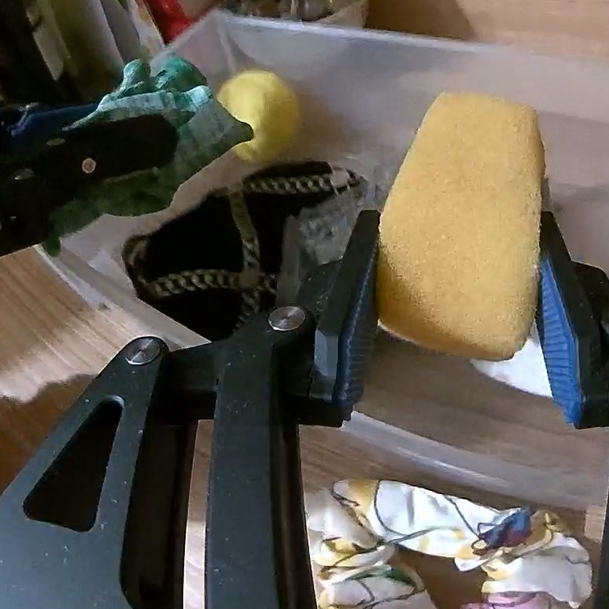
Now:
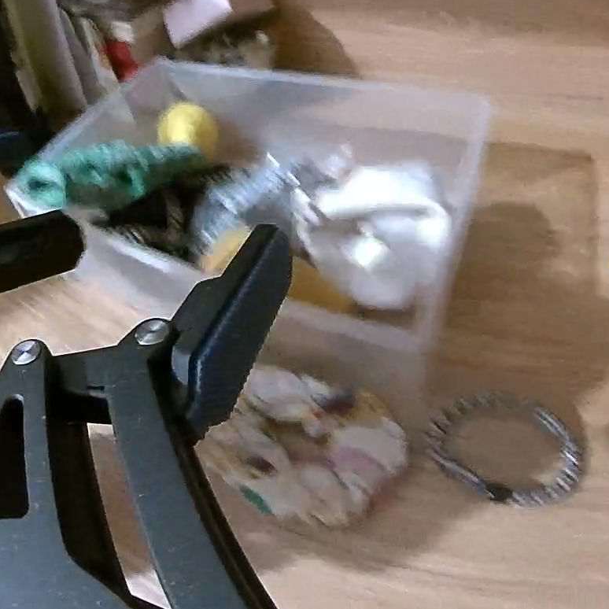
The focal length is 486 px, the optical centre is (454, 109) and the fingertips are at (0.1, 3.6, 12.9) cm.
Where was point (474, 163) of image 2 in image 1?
out of view
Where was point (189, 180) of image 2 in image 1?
[261, 179]
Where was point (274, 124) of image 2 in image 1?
[370, 99]
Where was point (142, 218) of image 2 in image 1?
[193, 236]
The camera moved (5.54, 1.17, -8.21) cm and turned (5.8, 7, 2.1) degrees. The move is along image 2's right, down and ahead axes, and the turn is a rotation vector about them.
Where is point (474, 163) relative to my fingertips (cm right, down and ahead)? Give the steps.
In image 1: out of view, so can't triangulate
Estimated depth ≈ 22.8 cm
Right of the camera = (x − centre x) × depth / focal length = (474 − 454) × 22.8 / 486 = 0.9 cm
Down from the camera = (y − centre y) × depth / focal length = (163 − 109) × 22.8 / 486 = 2.5 cm
Offset = (right, down, depth) − fingertips = (0.9, 2.5, 22.8) − (0.1, 3.6, 12.9) = (0.8, -1.1, 9.9) cm
Is that point where the fingertips would close? no
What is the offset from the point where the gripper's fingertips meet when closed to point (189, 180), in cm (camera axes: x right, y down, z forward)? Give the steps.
In image 1: (261, 179)
Lens distortion: large, but it has little effect on this depth
Without the rotation = (261, 179) rotated by (-5.8, -7, -2.1) degrees = (187, 245)
Parallax in y = 245 − 180 = 65 px
Pixels from centre = 245 − 109 = 136 px
Depth = (focal length × move down − pixels from centre × move ahead) / parallax = (486 × 1.17 − 136 × (-8.21)) / 65 = (568.62 − (-1116.56)) / 65 = 1685.18 / 65 = 25.9 cm
Right of the camera ≈ -15.9 cm
Down from the camera ≈ 4.3 cm
Offset = (right, down, depth) − fingertips = (-15.9, 4.3, 25.9) − (0.1, 3.6, 12.9) = (-16.0, 0.7, 13.0) cm
Is that point where the fingertips would close? no
